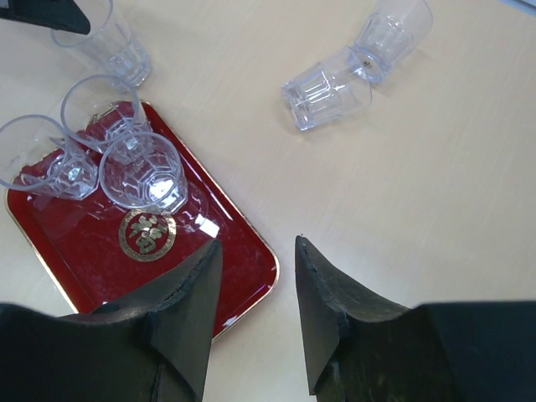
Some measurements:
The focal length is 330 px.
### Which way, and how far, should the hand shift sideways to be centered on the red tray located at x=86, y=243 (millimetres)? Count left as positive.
169

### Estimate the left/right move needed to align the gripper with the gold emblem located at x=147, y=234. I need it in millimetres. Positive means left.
111

